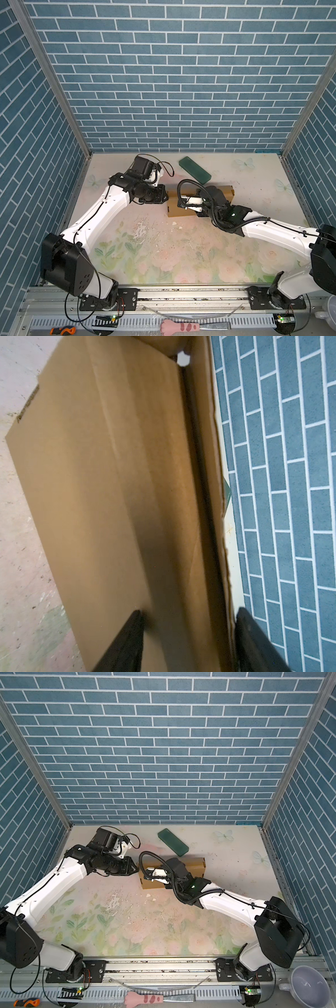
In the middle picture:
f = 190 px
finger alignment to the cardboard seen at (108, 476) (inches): 1.2 to the left; 2.4 up
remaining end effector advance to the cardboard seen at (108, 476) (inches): 0.7
